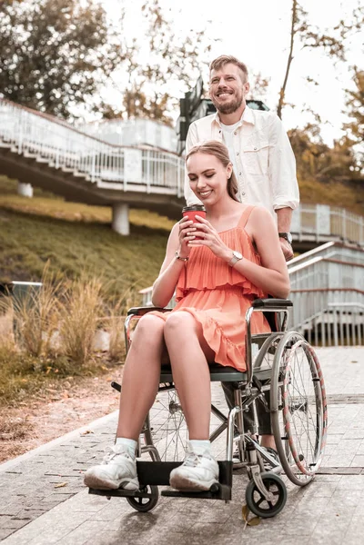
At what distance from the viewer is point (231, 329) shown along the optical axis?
3.24 m

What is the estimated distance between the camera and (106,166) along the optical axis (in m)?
24.5

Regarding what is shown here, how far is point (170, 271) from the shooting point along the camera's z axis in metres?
3.51

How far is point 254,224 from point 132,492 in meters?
1.36

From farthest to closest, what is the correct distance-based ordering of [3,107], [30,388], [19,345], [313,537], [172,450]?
[3,107] > [19,345] > [30,388] > [172,450] > [313,537]

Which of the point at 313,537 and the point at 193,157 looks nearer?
the point at 313,537

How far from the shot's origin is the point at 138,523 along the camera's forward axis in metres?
3.16

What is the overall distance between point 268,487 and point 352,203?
127 ft

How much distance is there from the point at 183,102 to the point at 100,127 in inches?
875

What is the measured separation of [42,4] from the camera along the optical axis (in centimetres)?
3647

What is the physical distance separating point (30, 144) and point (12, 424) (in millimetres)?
17960

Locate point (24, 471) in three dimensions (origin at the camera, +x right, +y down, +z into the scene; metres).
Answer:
(-0.87, 1.10, 4.21)

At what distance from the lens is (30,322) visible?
8648 mm

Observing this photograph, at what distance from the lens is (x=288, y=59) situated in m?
14.4

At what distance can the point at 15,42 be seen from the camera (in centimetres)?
3659

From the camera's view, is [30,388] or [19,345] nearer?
[30,388]

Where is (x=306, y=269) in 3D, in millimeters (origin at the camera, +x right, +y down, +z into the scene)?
(2198, -56, 13531)

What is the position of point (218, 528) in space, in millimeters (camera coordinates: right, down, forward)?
(146, 1018, 3039)

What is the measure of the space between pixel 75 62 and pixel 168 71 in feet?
55.5

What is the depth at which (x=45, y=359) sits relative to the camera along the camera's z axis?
851 cm

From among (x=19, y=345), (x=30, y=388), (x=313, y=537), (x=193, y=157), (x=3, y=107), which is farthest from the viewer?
(x=3, y=107)

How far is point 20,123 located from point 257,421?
65.8ft

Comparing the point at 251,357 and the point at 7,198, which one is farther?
the point at 7,198
